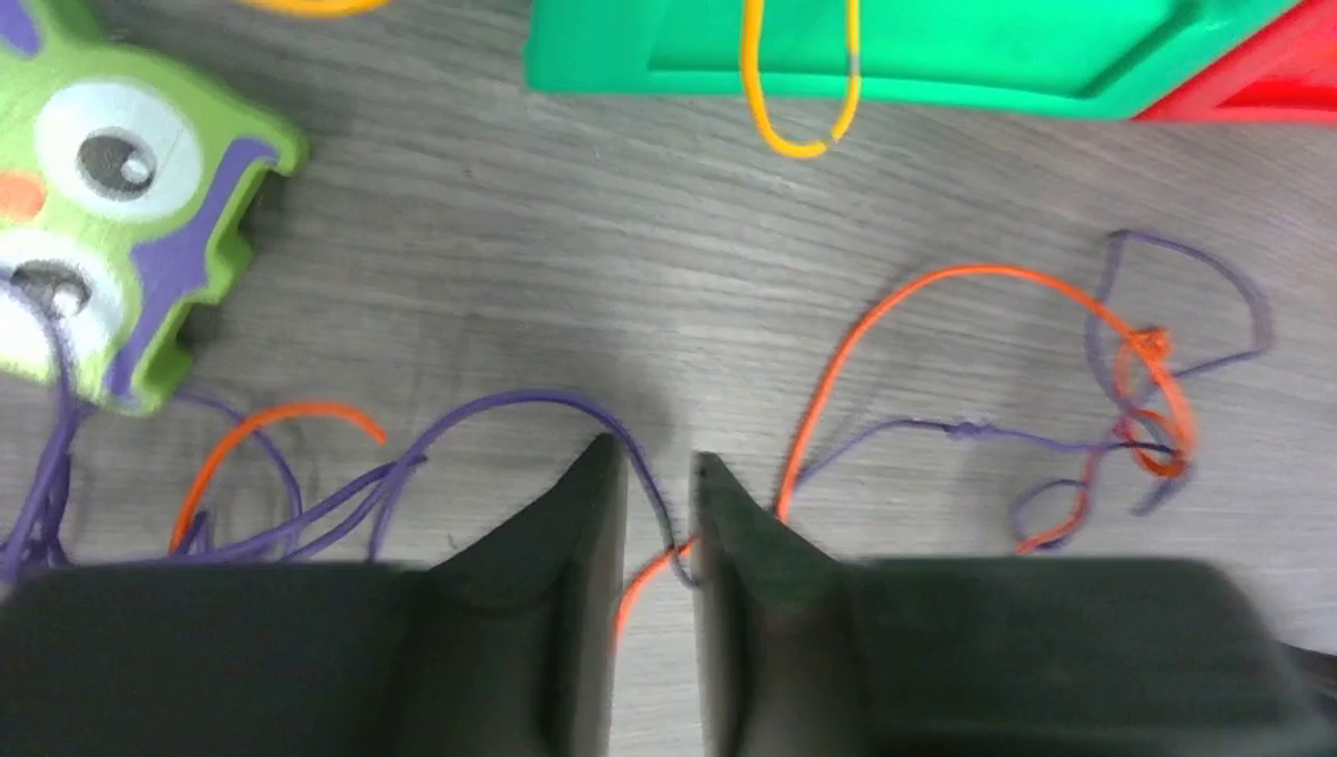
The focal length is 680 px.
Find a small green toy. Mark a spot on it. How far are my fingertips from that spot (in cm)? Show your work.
Where the fingertips would meet: pixel (654, 464), depth ≈ 14.9 cm
Small green toy: pixel (141, 150), depth ≈ 8.9 cm
Forward = object depth − fingertip depth = 8.9 − 14.9 = -6.0 cm
Right of the fingertips ≈ -6.6 cm
Down from the fingertips ≈ -4.9 cm
Total distance = √(forward² + right² + down²) = √((-6.0)² + (-6.6)² + (-4.9)²) = 10.2 cm
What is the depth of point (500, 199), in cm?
12.6
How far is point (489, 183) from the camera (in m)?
0.125
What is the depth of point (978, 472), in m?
0.208
